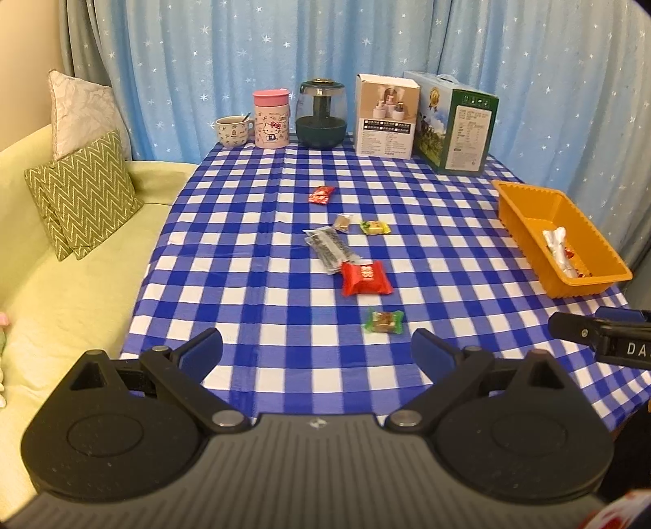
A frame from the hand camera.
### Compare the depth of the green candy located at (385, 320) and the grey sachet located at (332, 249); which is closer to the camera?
The green candy

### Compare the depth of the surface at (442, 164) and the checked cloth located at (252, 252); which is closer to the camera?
The checked cloth located at (252, 252)

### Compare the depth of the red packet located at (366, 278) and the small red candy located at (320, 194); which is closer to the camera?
The red packet

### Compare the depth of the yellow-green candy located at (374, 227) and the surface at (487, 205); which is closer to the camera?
The yellow-green candy located at (374, 227)

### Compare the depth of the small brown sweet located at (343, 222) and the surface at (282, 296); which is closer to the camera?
The surface at (282, 296)

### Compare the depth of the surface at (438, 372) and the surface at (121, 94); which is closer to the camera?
The surface at (438, 372)

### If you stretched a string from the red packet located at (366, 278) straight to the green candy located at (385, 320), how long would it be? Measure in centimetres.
5.8 cm

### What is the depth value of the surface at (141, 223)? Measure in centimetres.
101.5 cm

